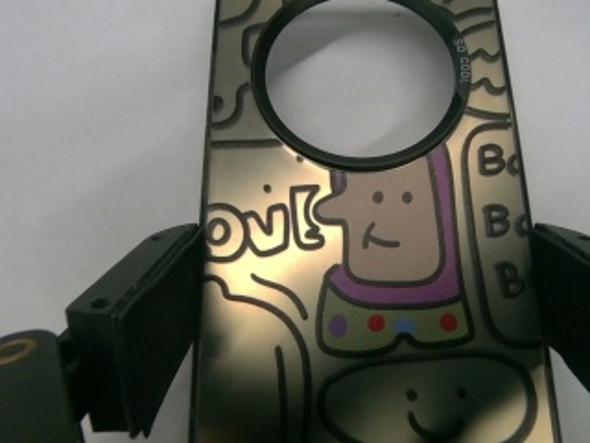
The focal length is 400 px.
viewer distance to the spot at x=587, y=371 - 6.7 cm.
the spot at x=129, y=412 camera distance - 6.2 cm.
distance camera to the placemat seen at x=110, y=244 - Not in this picture.
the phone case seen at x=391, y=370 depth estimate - 7.7 cm.
